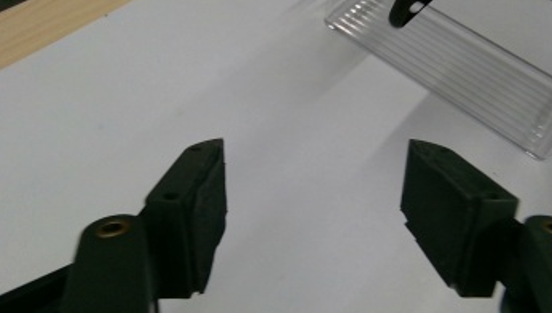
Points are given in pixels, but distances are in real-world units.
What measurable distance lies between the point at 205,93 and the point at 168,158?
0.232 ft

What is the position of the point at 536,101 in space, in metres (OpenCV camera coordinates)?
(0.257, -0.054, 0.328)

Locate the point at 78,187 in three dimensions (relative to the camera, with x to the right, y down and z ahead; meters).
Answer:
(-0.147, 0.023, 0.264)

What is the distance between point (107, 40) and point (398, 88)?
28.0 cm

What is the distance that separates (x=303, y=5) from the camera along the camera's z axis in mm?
378

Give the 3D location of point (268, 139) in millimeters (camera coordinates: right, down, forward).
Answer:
(-6, -14, 293)

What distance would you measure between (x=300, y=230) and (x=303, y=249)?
0.57 inches

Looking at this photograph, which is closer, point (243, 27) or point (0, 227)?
point (0, 227)

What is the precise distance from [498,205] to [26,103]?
347 mm

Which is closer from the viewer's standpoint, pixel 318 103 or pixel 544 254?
pixel 544 254

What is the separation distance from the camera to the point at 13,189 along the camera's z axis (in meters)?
0.26

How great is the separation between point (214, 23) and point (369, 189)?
22.7 centimetres

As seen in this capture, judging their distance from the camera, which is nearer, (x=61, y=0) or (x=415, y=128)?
(x=415, y=128)

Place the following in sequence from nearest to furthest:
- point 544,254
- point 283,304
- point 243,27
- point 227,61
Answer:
1. point 544,254
2. point 283,304
3. point 227,61
4. point 243,27

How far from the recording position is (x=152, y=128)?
0.29 m

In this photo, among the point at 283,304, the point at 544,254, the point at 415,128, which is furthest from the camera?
the point at 415,128

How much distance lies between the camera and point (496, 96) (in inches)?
12.90

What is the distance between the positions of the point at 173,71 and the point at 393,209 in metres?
0.23

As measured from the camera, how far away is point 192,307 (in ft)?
0.74

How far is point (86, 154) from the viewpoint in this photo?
27.9cm

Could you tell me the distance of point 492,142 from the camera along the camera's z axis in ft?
0.99

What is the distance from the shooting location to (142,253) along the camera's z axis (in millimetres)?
65

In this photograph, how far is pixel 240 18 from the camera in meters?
0.36
